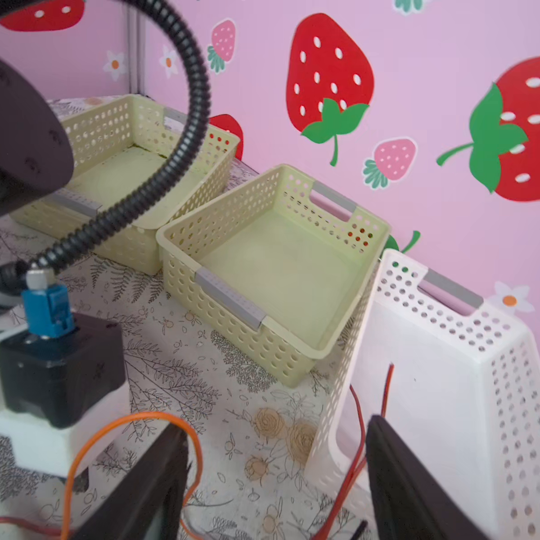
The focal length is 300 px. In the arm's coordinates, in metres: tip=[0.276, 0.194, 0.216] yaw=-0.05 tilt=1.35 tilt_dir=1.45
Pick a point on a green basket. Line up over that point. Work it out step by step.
Green basket: pixel (269, 259)
Going straight down, the gripper lands: below the picture
Gap right in the picture ≈ 0.049 m
Gap up in the picture ≈ 0.315 m
Picture right, in the arm's axes = (cos(yaw), sin(yaw)) = (cos(-0.05), sin(-0.05)) = (0.999, -0.050)
Picture up, in the arm's axes = (-sin(yaw), cos(yaw)) = (0.050, 0.999)
Move = gap right × picture right + gap up × picture up = 0.049 × (0.999, -0.050) + 0.315 × (0.050, 0.999) = (0.065, 0.312) m
New position = tip + move = (0.276, 0.194) + (0.065, 0.312) = (0.341, 0.506) m
Length of the move = √(0.065² + 0.312²) = 0.319 m
Lined up before the move (within 0.02 m)? 0.319 ≥ 0.02, so no
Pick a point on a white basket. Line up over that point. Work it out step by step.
White basket: pixel (470, 406)
Going straight down, the gripper lands: below the picture
Gap right in the picture ≈ 0.318 m
Gap up in the picture ≈ 0.140 m
Picture right, in the arm's axes = (cos(yaw), sin(yaw)) = (cos(-0.05), sin(-0.05)) = (0.999, -0.050)
Picture up, in the arm's axes = (-sin(yaw), cos(yaw)) = (0.050, 0.999)
Move = gap right × picture right + gap up × picture up = 0.318 × (0.999, -0.050) + 0.140 × (0.050, 0.999) = (0.325, 0.124) m
New position = tip + move = (0.276, 0.194) + (0.325, 0.124) = (0.601, 0.318) m
Length of the move = √(0.325² + 0.124²) = 0.348 m
Lined up before the move (within 0.02 m)? 0.348 ≥ 0.02, so no
